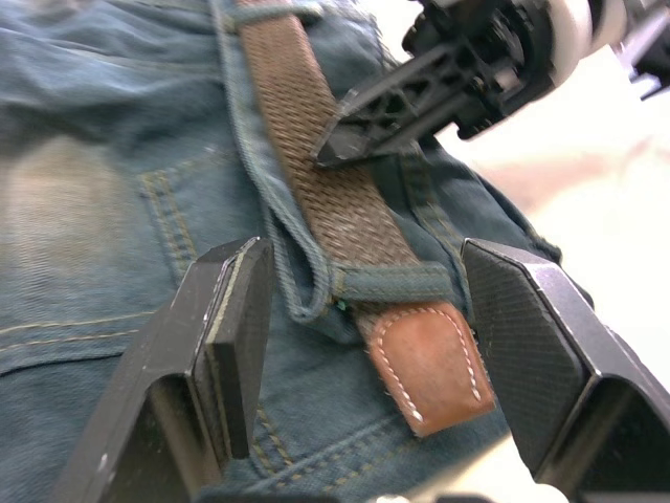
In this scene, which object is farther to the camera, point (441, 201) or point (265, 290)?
point (441, 201)

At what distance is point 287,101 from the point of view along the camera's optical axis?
0.18 meters

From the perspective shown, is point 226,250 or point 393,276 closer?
point 226,250

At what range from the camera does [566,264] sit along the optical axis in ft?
0.78

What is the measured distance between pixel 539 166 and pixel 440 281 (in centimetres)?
20.4

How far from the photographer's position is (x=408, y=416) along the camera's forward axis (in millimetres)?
132

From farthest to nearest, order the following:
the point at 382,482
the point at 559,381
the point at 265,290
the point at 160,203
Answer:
the point at 160,203 → the point at 382,482 → the point at 265,290 → the point at 559,381

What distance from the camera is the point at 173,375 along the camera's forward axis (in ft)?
0.18

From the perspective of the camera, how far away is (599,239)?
0.836 feet

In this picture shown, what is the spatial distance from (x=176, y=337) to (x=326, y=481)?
9.2 centimetres

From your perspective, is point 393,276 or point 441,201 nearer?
point 393,276

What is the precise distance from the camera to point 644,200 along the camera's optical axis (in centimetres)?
28.6

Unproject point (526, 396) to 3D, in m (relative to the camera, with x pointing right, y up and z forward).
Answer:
(0.033, -0.025, 0.071)

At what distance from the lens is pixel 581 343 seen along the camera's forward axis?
0.197ft

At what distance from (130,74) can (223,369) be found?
19.2 cm

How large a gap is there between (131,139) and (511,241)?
0.625 ft

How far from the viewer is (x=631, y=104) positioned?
1.235 feet

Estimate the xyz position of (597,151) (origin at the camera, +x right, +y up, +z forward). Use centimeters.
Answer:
(20.6, 7.8, 32.1)

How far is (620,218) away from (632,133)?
0.12m

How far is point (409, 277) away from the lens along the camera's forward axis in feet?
0.47

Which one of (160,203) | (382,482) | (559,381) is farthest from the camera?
(160,203)

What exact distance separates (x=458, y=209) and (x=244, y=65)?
0.13 meters

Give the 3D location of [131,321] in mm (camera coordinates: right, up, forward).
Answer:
(-75, -26, 151)
